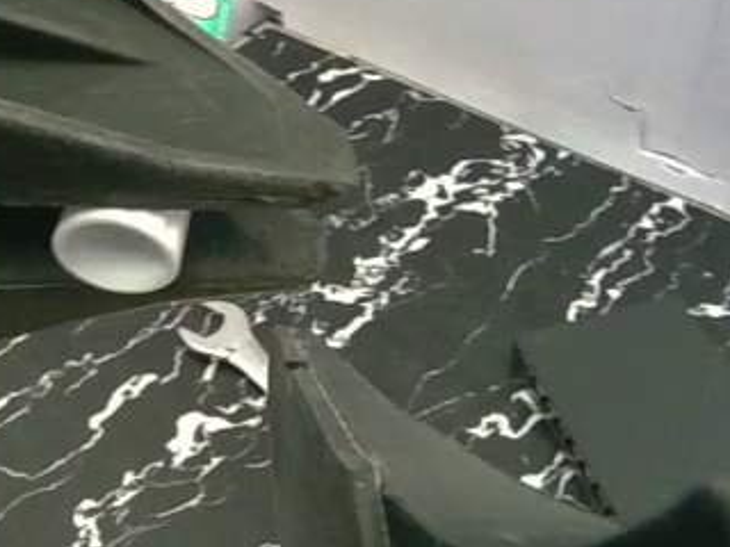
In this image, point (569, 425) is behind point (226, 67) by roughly 0.406 m.
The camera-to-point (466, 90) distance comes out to 0.796 m.
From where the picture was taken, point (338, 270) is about 0.671 m away.
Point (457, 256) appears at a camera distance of 0.678 m.
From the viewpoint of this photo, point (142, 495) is 0.553 m away.
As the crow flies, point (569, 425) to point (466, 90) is 0.327 m.
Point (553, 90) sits 0.762 m from the camera.
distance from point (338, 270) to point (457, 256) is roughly 0.078 m
